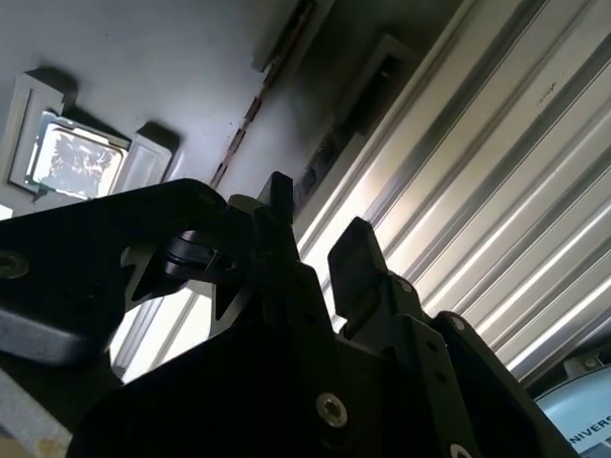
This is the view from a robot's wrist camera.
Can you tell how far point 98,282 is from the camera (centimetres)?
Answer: 7.1 centimeters.
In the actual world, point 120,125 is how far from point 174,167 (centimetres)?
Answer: 2.9 centimeters.
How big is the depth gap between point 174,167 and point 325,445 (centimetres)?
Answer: 12.8 centimeters.
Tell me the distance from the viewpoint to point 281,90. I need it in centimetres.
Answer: 16.8 centimeters.
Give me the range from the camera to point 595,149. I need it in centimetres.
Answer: 19.2 centimeters.
